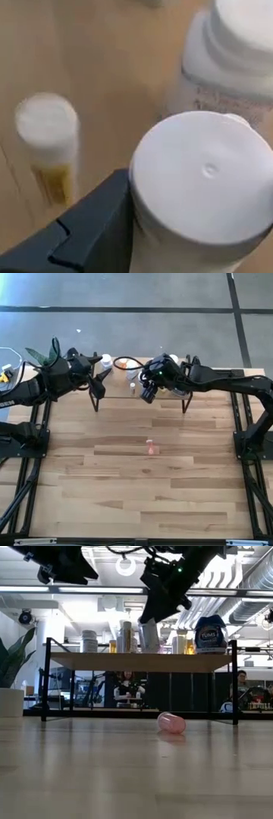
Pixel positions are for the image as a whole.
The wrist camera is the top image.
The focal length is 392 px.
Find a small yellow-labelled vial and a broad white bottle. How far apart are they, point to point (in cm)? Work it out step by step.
Small yellow-labelled vial: pixel (47, 145), depth: about 11.9 cm
Broad white bottle: pixel (250, 52), depth: about 13.8 cm
Offset in the image plane: about 7.3 cm
Depth offset = 13.8 - 11.9 = 1.9 cm
Distance = sqrt(offset in the image plane^2 + depth offset^2) = sqrt(7.3^2 + 1.9^2) = 7.5 cm
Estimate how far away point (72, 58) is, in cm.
22.0
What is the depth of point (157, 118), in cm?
21.2
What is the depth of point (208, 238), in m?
0.09
